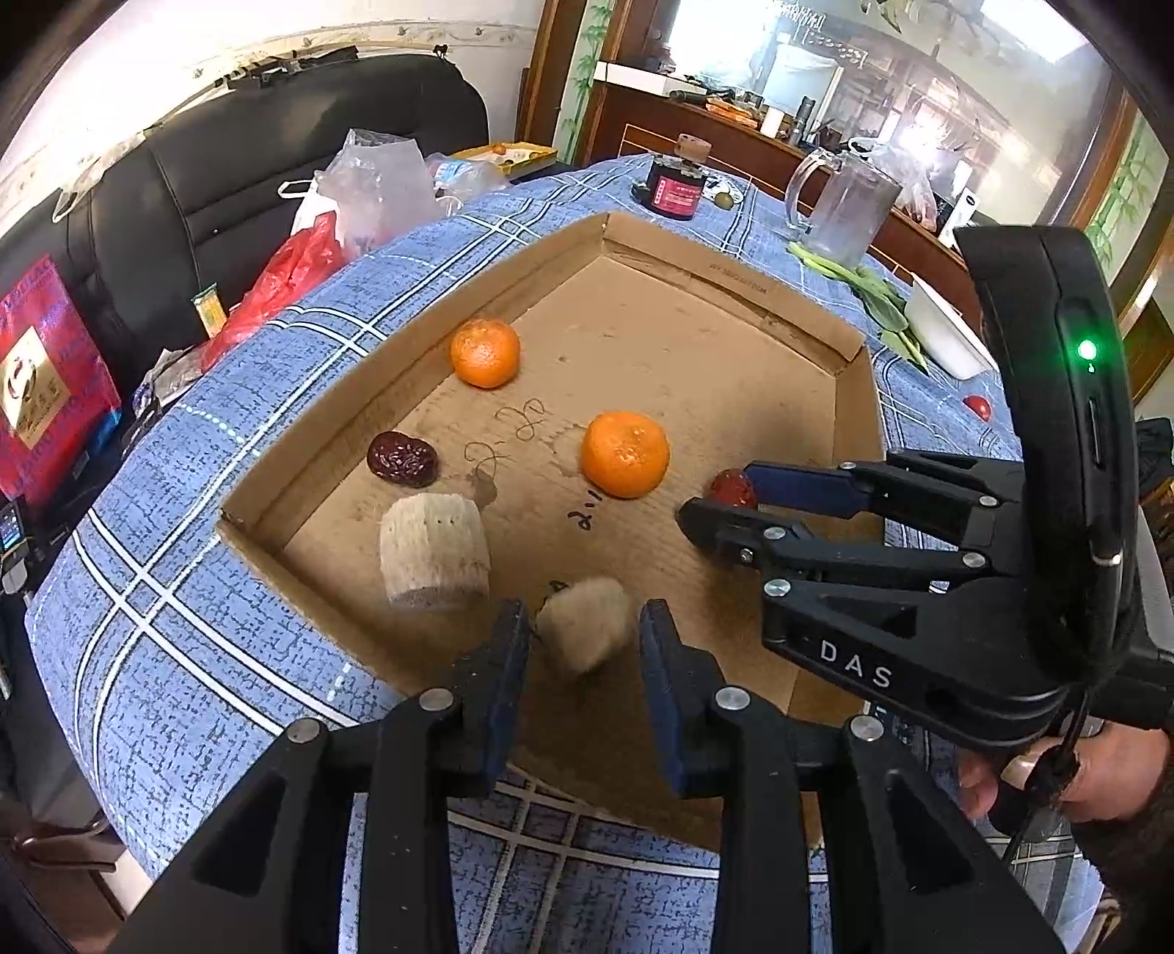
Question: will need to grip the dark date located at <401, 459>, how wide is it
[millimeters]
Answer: 18 mm

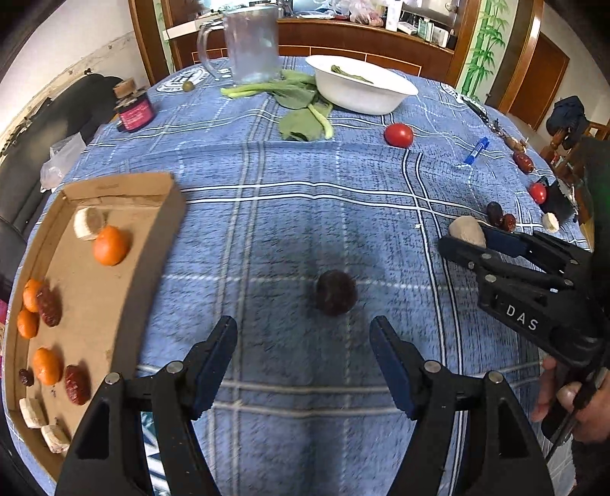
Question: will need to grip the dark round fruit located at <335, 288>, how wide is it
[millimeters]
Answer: 25 mm

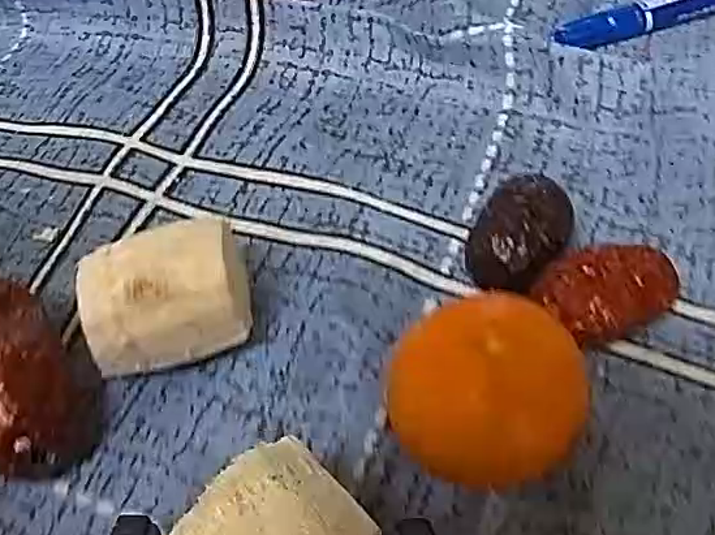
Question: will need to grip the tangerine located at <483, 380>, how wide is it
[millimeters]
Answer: 33 mm

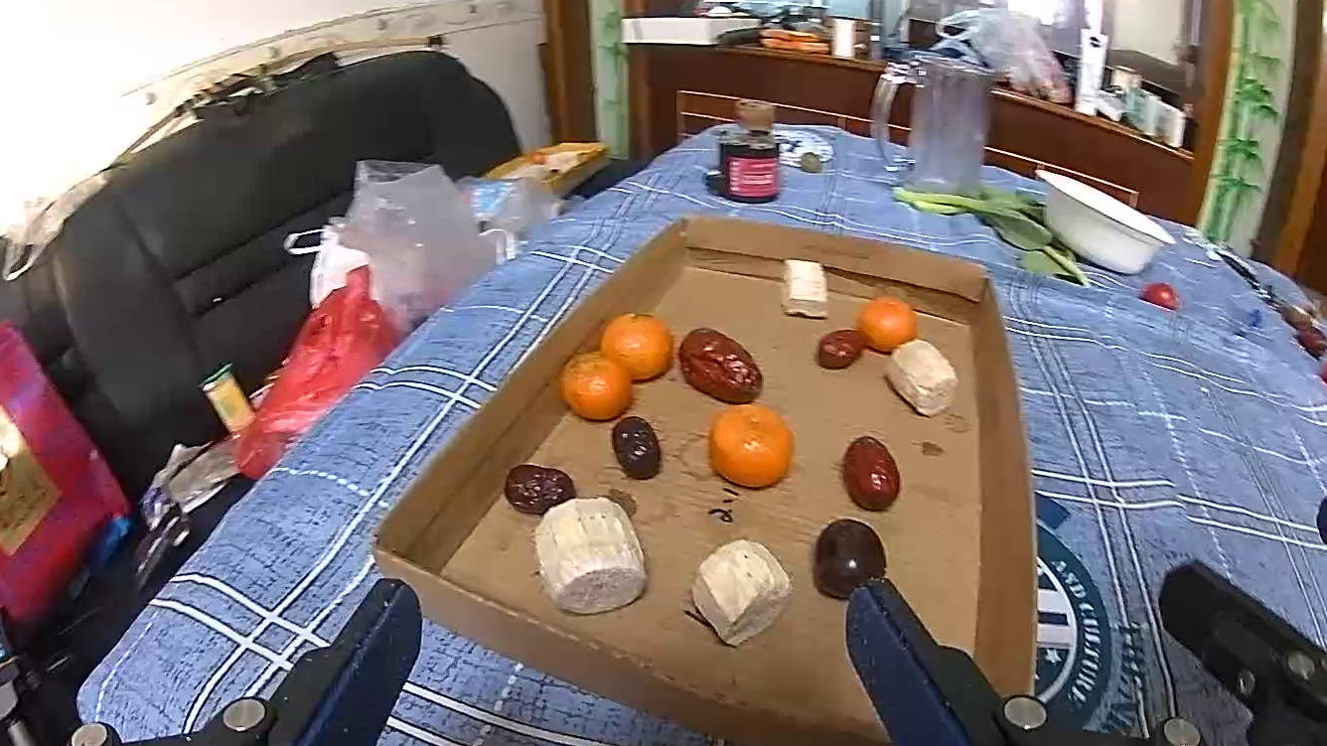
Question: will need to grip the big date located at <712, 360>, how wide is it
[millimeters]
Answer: 28 mm

